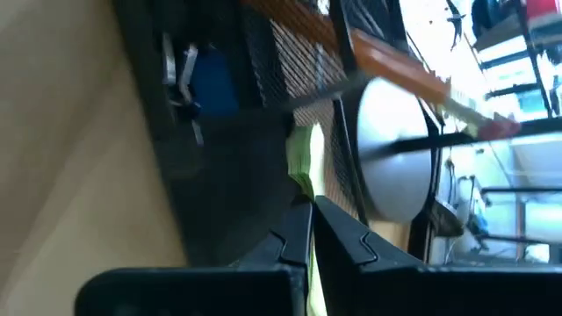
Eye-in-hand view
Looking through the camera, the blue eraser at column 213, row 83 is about 0.164 m away.
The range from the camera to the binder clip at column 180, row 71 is 0.156 m.
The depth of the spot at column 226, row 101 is 0.169 m.
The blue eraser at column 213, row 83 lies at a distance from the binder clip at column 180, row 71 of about 0.019 m.
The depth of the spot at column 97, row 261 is 0.136 m.
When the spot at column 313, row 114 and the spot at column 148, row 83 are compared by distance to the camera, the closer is the spot at column 148, row 83.
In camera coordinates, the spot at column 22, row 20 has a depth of 0.126 m.
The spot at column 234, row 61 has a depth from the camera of 0.168 m.
